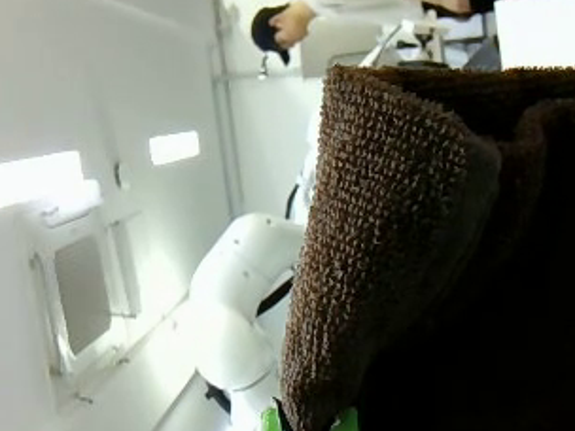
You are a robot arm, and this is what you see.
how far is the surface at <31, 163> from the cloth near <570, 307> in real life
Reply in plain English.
Going straight from the cloth near <570, 307> to the surface at <31, 163> covers 3062 millimetres.

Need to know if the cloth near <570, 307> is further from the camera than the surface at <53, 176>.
no

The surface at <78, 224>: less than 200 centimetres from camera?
no

